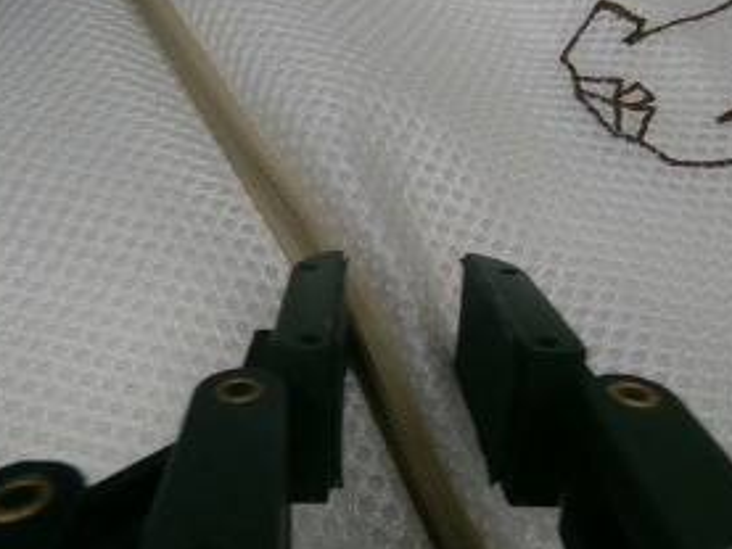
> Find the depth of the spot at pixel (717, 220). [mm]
138
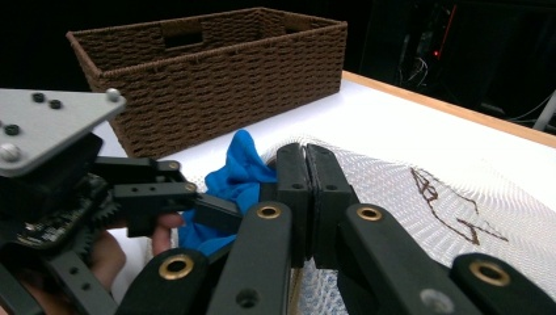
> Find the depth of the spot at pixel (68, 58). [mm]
737
